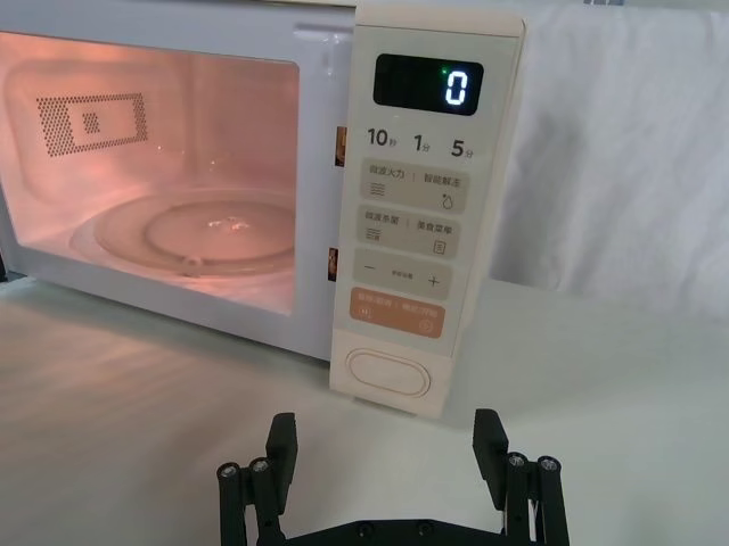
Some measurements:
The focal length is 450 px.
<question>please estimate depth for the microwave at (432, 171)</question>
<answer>approximately 23.2 cm</answer>
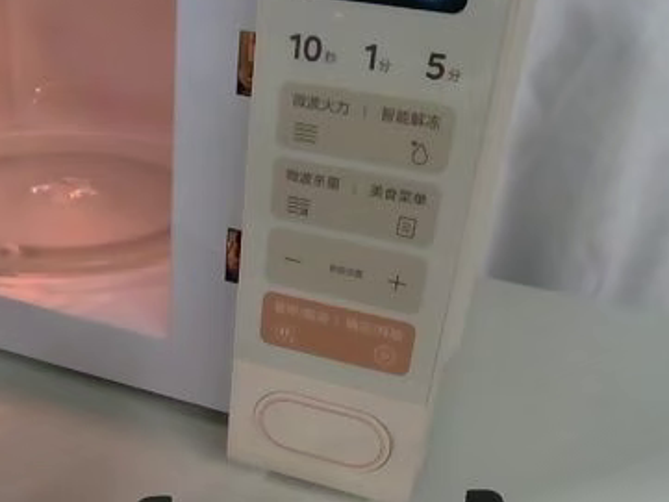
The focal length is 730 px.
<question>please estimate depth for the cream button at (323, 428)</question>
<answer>approximately 29.0 cm</answer>
